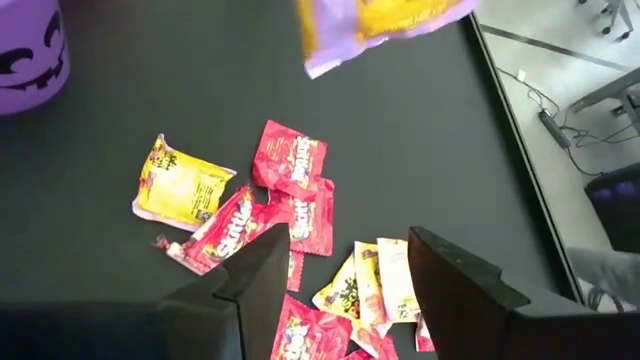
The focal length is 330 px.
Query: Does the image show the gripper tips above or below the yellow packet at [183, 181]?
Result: Below
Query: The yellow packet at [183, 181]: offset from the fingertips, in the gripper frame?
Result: Left by 135 millimetres / down by 45 millimetres / forward by 171 millimetres
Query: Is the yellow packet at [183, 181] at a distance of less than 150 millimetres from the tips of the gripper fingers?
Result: No
